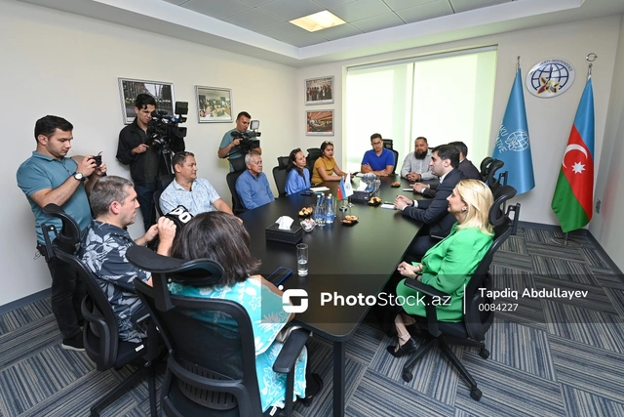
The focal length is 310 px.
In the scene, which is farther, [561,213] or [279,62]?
[279,62]

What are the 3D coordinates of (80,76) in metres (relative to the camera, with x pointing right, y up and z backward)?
(-2.25, 1.28, -3.00)

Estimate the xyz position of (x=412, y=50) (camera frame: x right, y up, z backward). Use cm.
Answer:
(154, 241, -471)

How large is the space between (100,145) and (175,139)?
0.78 meters

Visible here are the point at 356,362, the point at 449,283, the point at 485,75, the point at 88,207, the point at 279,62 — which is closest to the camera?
the point at 449,283

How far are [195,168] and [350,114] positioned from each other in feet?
13.0

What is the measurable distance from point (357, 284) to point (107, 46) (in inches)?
139

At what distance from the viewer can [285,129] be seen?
5.79m

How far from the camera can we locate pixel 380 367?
1.95m

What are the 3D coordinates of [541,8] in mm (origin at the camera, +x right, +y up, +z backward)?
(2497, 2174, -3367)

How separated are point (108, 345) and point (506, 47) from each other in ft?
17.0

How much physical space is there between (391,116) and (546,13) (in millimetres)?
2414

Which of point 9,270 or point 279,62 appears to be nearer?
point 9,270

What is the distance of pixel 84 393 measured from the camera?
181cm

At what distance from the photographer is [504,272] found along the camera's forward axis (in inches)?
121

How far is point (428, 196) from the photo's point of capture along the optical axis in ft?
10.4

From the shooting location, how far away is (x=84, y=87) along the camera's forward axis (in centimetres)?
304

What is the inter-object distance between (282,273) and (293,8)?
3253 mm

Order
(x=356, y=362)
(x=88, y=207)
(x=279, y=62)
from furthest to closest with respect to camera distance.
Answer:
(x=279, y=62)
(x=88, y=207)
(x=356, y=362)

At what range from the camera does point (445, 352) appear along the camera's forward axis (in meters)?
1.92

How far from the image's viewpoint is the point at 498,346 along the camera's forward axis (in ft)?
6.93

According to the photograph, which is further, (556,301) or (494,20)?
(494,20)

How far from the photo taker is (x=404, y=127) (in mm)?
5316
